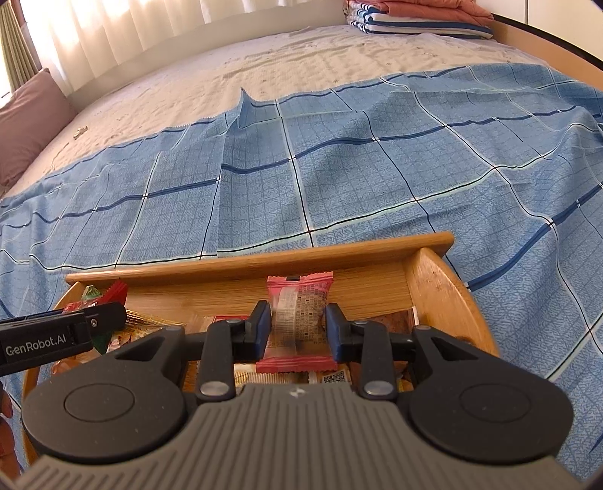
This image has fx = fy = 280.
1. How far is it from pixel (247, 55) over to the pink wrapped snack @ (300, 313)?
Somewhere around 96.1 cm.
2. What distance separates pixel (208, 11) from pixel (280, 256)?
It comes to 131.2 cm.
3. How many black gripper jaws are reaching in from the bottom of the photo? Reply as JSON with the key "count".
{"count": 2}
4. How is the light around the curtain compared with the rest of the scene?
The curtain area is brightly lit from behind, while the rest of the scene is dimmer.
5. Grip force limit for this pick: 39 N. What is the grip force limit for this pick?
39 N
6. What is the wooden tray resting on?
The wooden tray is resting on a blue checked cloth.
